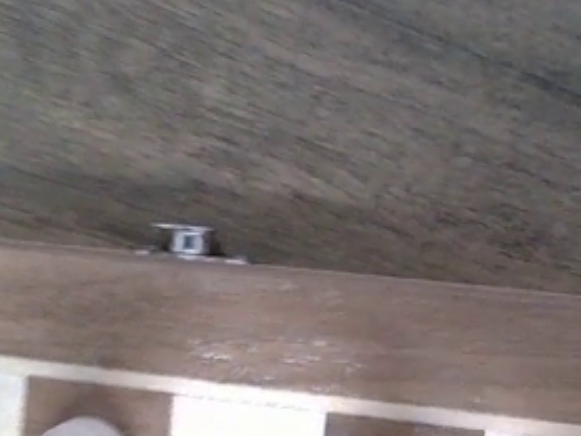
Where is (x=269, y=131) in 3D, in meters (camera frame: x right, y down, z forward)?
(-0.005, -0.020, 0.187)

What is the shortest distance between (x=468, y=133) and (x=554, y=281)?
3.8cm

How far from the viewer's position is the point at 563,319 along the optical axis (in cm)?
15.3

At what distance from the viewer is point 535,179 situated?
0.179 metres

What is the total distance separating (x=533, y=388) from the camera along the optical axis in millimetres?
153

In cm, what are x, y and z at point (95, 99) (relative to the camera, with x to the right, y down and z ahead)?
(-4.5, -2.7, 19.3)

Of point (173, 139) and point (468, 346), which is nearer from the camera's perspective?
point (468, 346)

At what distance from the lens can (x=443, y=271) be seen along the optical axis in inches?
7.11

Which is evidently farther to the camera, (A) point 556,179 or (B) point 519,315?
(A) point 556,179

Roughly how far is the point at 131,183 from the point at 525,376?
0.097 m

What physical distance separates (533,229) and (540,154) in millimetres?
17

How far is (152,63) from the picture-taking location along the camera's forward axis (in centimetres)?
19.1

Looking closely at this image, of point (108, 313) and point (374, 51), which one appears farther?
point (374, 51)

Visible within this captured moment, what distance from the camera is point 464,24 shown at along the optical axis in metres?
0.183

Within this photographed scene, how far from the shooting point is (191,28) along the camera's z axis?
190 mm

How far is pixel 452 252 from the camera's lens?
7.11 inches

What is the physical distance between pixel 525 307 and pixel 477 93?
2.07 inches

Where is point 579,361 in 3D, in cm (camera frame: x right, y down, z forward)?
(5.5, 2.7, 15.2)

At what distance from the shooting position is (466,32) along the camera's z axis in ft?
0.599

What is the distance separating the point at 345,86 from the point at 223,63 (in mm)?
28

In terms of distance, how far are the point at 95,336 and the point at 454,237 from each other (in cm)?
8.0
